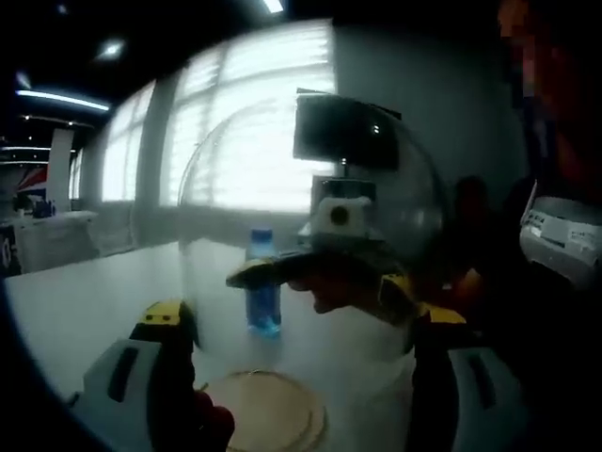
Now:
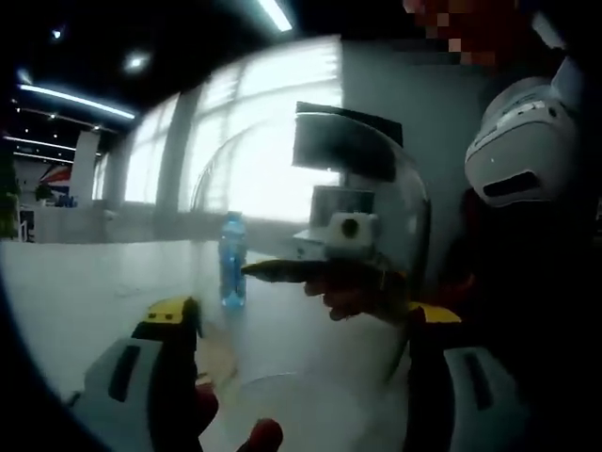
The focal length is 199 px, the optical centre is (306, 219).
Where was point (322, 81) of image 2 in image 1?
[313, 65]
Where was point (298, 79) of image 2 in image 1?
[287, 63]
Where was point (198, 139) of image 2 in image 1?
[178, 128]
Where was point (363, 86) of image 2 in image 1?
[358, 72]
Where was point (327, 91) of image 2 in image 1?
[319, 76]
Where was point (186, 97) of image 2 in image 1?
[163, 84]
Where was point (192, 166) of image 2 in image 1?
[172, 157]
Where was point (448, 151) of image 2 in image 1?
[444, 142]
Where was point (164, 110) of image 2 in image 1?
[139, 99]
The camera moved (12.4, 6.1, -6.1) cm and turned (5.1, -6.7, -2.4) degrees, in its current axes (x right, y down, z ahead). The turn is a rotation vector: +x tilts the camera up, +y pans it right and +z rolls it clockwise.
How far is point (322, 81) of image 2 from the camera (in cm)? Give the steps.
Match in image 1: (313, 65)
Lens distortion: too large to triangulate
Depth by eye ≈ 138.2 cm
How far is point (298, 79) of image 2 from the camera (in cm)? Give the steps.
Match in image 1: (287, 63)
Lens distortion: too large to triangulate
Depth by eye ≈ 146.8 cm
